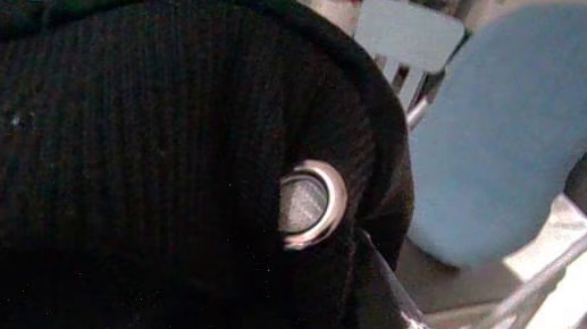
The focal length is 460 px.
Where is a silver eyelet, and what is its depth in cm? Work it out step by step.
Location: (313, 193)
Opposite edges: (313, 160), (313, 244)
Size in the image = 244 − 160 = 84 px
Actual size ≈ 1.2 cm
Distance from the camera = focal length × actual size ÷ size in the image = 460 × 1.2 ÷ 84 = 6.6 cm
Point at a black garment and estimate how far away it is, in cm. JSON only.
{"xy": [109, 325], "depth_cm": 7.1}
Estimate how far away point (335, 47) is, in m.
0.068
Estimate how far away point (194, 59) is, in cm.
6.2
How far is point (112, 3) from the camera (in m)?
0.066
